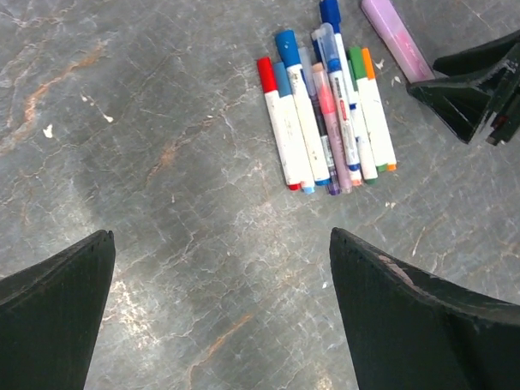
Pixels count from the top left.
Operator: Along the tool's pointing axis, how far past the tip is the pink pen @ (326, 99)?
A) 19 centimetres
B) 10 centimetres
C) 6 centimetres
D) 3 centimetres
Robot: A) 19 centimetres
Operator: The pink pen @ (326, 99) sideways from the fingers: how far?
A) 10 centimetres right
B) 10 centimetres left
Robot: A) 10 centimetres right
